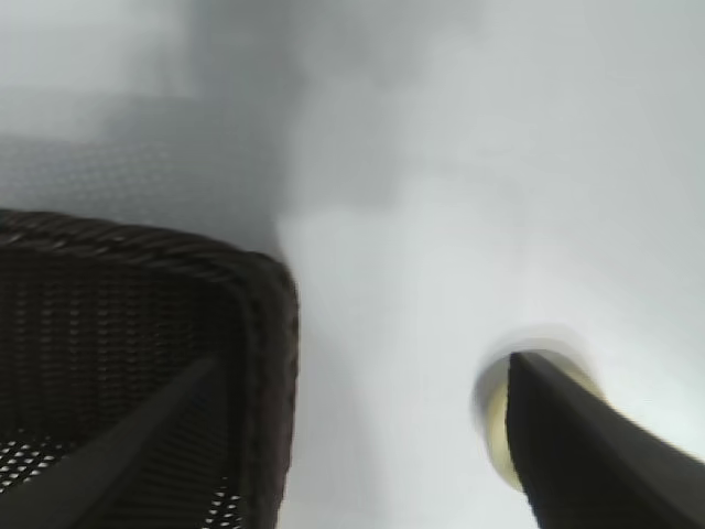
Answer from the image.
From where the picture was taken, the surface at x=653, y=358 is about 276 mm away.
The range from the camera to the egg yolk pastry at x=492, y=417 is 295 mm.
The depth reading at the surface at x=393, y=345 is 304 mm.
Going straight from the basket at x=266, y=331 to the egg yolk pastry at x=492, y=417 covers 144 mm.
